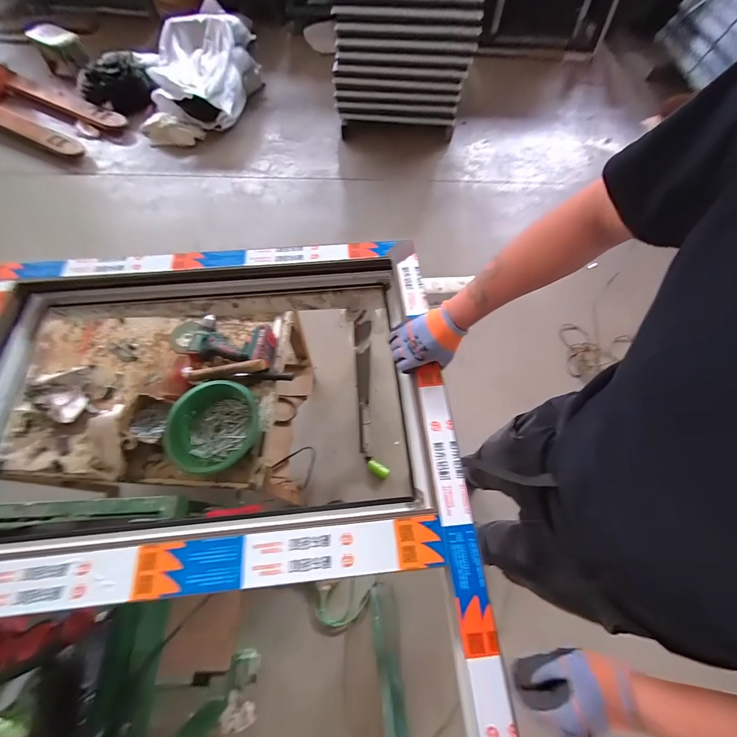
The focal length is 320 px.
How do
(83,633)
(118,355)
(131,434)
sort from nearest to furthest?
1. (83,633)
2. (131,434)
3. (118,355)

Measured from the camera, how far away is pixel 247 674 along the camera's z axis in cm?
98.7

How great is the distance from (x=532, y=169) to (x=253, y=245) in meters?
2.147

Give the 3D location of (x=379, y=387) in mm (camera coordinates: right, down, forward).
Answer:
(50, 85, 1449)

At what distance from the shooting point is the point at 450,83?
6.959 feet

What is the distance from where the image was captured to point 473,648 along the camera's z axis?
0.418m

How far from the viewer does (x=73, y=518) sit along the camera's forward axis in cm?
64.8

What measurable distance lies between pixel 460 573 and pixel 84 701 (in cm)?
70.7

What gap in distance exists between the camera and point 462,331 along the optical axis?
54.6 cm

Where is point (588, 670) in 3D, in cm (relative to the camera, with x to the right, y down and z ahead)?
(24.4, 33.5, 35.6)

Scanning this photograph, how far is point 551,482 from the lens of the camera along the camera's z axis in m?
0.454

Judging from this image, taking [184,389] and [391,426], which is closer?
[184,389]

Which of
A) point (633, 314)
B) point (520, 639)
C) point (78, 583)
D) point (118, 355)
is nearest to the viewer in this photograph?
point (78, 583)

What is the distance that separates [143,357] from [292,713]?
1.204 meters

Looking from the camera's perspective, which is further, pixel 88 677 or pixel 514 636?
pixel 514 636

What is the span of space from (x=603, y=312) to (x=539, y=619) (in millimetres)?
1422

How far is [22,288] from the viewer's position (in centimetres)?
68.4

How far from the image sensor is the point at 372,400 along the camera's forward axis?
1.453 m

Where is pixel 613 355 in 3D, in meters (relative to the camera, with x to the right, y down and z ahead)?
(1.250, -0.067, 1.642)

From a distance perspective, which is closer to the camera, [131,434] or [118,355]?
[131,434]

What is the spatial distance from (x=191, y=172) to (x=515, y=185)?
230.0 cm

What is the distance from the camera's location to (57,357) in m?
0.943

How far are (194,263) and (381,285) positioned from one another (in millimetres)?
411
